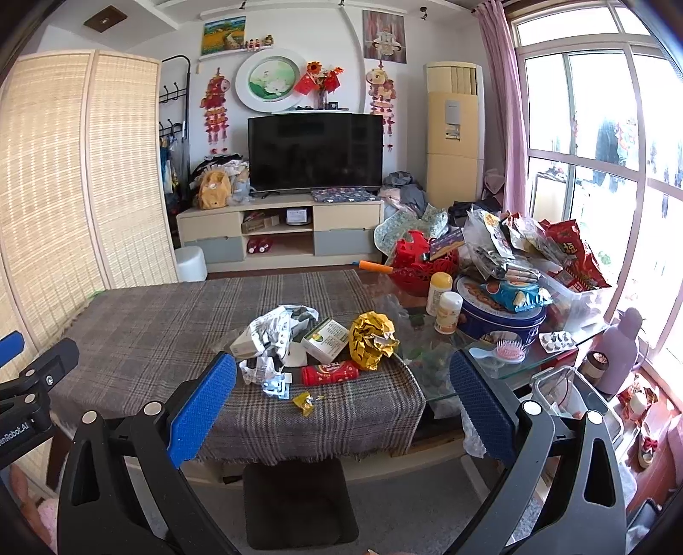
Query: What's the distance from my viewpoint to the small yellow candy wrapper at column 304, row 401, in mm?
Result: It's about 361mm away.
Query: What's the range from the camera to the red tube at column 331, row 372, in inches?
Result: Somewhere near 16.1in.
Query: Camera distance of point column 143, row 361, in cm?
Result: It's about 42.0cm away.
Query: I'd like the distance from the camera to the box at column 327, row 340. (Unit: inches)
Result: It's 18.3in away.
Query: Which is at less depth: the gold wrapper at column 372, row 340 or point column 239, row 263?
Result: The gold wrapper at column 372, row 340 is in front.
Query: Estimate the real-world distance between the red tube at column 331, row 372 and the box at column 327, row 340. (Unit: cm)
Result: The distance is about 7.1cm.
